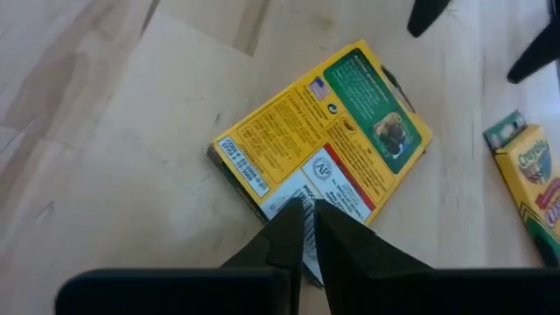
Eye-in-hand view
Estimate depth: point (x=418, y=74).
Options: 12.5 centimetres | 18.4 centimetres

18.4 centimetres

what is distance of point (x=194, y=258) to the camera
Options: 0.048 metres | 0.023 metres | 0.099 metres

0.099 metres

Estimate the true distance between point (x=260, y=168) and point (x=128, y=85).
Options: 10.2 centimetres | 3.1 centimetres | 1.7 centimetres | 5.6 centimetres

5.6 centimetres

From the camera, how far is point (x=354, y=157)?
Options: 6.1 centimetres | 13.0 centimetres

13.0 centimetres

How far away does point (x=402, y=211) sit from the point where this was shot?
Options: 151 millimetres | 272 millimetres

151 millimetres

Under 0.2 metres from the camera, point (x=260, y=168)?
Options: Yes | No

Yes

